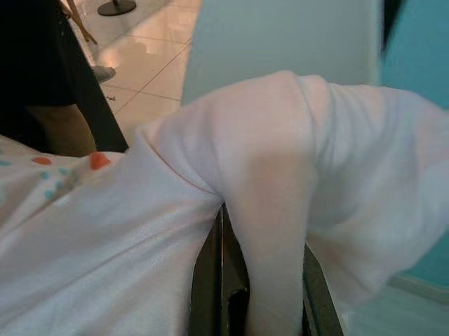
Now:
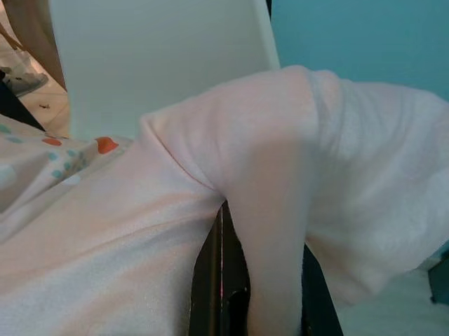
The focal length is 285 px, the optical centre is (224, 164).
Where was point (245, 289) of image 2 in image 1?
on the gripper
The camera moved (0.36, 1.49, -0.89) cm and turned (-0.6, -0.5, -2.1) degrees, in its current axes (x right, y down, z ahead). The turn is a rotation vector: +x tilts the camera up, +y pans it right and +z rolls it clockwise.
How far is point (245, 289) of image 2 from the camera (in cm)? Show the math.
Same point in image 1: it moves with the camera, so can't triangulate
Depth: about 6.4 cm
